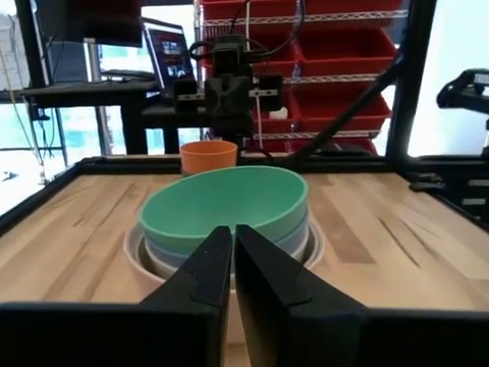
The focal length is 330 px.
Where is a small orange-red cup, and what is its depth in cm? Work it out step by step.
Pixel: (208, 156)
Opposite edges: (182, 160), (238, 149)
Size in pixels = √((238 - 182)² + (160 - 149)²) = 57 px
Actual size ≈ 7.5 cm
Distance from the camera = focal length · actual size / size in pixels = 330 · 7.5 / 57 = 43.4 cm
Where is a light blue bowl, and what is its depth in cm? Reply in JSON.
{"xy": [289, 243], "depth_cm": 25.4}
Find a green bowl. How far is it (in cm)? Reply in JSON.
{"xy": [253, 195], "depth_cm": 35.5}
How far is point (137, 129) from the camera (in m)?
1.094
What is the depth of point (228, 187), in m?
0.364
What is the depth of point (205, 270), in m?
0.072
